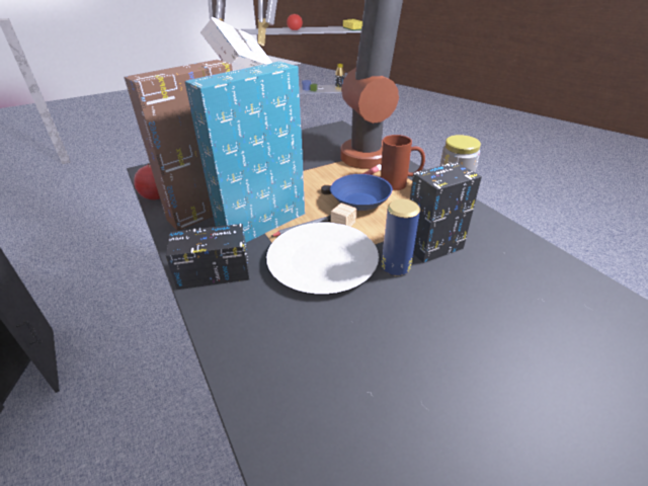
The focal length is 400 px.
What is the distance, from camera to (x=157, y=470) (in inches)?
50.48

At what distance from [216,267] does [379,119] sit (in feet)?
1.840

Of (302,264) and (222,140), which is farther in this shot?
(302,264)

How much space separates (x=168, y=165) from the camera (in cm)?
75.8

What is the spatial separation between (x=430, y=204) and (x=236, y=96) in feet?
1.201

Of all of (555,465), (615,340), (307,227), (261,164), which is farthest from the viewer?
(307,227)

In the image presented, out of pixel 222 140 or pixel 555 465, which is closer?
pixel 555 465

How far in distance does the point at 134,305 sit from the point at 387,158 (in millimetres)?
1485

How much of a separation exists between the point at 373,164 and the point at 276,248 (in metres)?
0.414

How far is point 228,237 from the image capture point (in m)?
0.687

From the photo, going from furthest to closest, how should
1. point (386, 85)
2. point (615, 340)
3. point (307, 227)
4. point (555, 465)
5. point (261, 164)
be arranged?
point (386, 85) → point (307, 227) → point (261, 164) → point (615, 340) → point (555, 465)

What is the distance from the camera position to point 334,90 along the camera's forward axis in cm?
236.2

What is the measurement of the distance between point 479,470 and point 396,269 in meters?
0.332

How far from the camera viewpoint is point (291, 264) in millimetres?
740

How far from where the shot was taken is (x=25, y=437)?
4.499ft

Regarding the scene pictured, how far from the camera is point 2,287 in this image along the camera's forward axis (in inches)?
52.50

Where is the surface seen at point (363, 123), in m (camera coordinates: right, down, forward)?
(0.101, -0.302, 1.005)

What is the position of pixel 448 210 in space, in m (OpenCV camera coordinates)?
(0.215, -0.057, 0.692)

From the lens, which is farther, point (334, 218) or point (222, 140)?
point (334, 218)

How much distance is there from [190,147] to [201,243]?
216 mm

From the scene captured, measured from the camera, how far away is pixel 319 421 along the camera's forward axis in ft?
1.652

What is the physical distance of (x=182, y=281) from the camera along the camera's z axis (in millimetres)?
688

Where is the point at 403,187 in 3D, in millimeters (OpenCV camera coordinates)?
(192, -134, 965)
